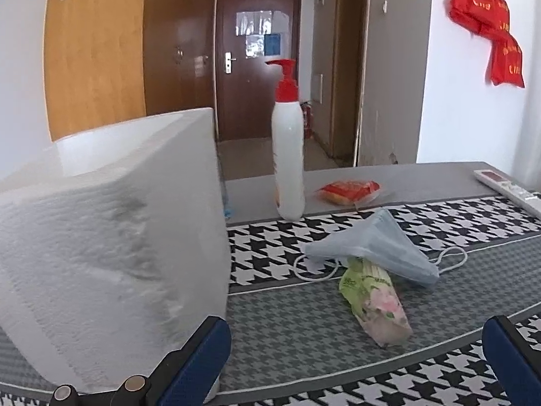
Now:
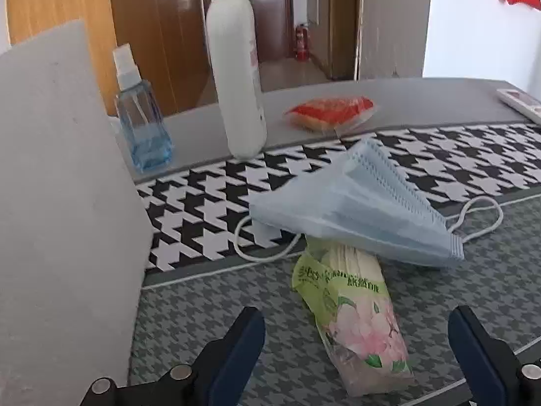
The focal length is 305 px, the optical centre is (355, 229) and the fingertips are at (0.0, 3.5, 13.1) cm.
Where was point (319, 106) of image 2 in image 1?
[342, 186]
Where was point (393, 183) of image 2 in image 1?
[398, 234]
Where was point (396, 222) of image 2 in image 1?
[400, 251]
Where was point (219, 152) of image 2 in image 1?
[270, 214]
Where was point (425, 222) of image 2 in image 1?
[416, 254]
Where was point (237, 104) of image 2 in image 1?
[290, 181]
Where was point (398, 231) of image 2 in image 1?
[401, 257]
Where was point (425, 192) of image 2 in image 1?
[416, 244]
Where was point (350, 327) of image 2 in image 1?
[377, 298]
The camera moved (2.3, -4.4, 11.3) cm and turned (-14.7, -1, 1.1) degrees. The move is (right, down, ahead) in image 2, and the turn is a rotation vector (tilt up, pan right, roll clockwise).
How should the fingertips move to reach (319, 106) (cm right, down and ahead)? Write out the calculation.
Same point in image 1: (342, 186)
Lens distortion: too large to triangulate
Estimated depth ≈ 28.6 cm
Right of the camera ≈ -3.6 cm
Down from the camera ≈ -12.4 cm
Offset = (right, down, depth) − fingertips = (-3.6, -12.4, 28.6) − (0.0, 3.5, 13.1) = (-3.6, -15.9, 15.5) cm
Between the fingers? no
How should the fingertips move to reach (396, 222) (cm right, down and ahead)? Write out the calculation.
Same point in image 1: (400, 251)
Lens distortion: small
With the camera's turn undone = (400, 251) rotated by (14.7, 1, -1.1) degrees = (406, 171)
Parallax in y = 171 − 222 = -51 px
Pixels from centre = 171 − 229 = -58 px
Depth = (focal length × move down − pixels from centre × move ahead) ÷ parallax = (305 × (-4.4) − (-58) × 11.3) ÷ (-51) = (-1342 − (-655.4)) ÷ (-51) = -686.6 ÷ (-51) = 13.5 cm
Right of the camera = (x − centre x) × depth ÷ focal length = (396 − 355) × 13.5 ÷ 305 = 1.8 cm
Down from the camera = (y − centre y) × depth ÷ focal length = (222 − 229) × 13.5 ÷ 305 = -0.3 cm
Offset = (right, down, depth) − fingertips = (1.8, -0.3, 13.5) − (0.0, 3.5, 13.1) = (1.8, -3.8, 0.4) cm
Between the fingers? no
